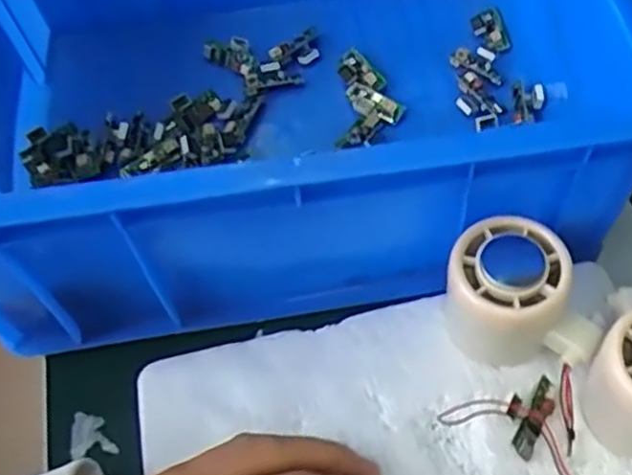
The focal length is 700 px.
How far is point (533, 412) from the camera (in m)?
0.323
